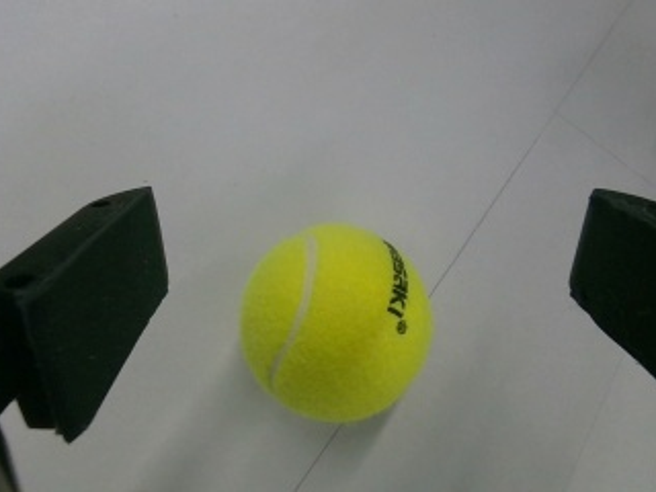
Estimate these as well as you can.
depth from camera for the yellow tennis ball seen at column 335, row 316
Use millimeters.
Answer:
125 millimeters
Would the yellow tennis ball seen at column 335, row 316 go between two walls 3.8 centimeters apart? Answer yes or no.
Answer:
no
